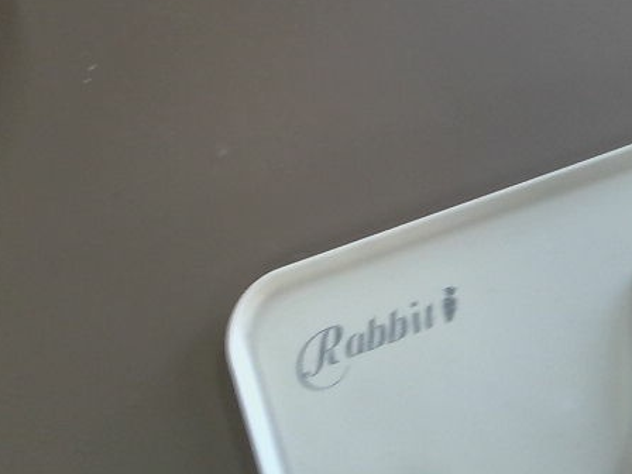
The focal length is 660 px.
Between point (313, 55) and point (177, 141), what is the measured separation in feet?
0.285

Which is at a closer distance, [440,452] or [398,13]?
[440,452]

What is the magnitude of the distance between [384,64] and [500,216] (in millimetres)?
103

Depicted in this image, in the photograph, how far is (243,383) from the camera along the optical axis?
0.319 metres

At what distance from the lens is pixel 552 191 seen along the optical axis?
0.343 m

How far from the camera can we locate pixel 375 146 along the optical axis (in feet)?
1.137

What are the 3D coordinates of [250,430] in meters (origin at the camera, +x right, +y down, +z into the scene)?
(-0.031, 0.092, 0.317)

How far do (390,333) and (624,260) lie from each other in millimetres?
129

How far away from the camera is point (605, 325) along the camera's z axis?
1.098 feet

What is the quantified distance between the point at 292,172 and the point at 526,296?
13.7 cm

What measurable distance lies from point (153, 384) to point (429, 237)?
0.514 feet

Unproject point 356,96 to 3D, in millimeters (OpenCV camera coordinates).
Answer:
(22, -76, 350)

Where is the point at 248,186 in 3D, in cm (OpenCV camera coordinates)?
(-3.5, -2.6, 34.2)

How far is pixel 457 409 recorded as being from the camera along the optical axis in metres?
0.327

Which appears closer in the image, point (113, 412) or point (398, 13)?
point (113, 412)

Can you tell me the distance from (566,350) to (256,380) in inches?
6.17

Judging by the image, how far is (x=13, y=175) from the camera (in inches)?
13.40

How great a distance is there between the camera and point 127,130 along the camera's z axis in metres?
0.345

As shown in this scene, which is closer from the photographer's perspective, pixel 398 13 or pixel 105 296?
pixel 105 296

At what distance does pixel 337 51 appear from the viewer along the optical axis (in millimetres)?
353

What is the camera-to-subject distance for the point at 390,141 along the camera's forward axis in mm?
347
